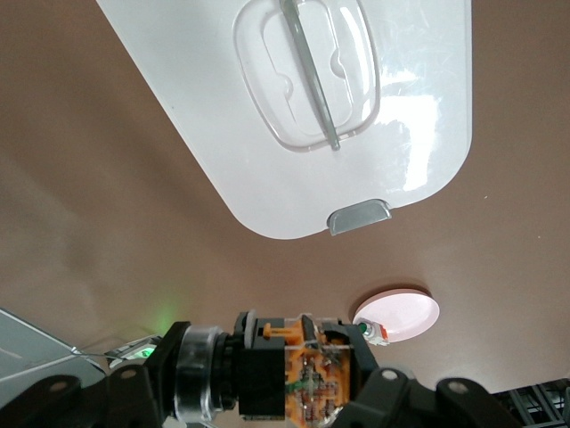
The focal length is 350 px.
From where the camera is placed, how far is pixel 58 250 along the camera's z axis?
1.858ft

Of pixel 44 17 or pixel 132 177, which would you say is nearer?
pixel 44 17

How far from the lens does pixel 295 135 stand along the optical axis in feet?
0.959

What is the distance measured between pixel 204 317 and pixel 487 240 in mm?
563

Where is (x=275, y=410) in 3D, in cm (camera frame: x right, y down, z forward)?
(-0.4, 7.1, 12.6)

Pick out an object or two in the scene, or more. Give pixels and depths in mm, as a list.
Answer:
- switch (304, 375): 127 mm

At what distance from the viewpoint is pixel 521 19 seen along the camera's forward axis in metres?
0.377

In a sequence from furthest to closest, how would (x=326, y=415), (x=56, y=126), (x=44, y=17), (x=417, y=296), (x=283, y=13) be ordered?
(x=417, y=296)
(x=56, y=126)
(x=44, y=17)
(x=283, y=13)
(x=326, y=415)

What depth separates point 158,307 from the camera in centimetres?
68.1

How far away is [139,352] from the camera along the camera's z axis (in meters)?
0.753

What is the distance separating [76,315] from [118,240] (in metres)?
0.251

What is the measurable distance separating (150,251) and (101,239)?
77 millimetres

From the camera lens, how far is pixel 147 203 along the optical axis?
514mm

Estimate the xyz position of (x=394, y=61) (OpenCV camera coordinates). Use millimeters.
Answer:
(80, -116, 257)

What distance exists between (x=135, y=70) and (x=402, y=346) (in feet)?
2.619

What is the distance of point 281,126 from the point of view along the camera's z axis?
28.6 centimetres

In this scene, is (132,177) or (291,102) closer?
(291,102)

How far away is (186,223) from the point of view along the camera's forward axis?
1.782ft
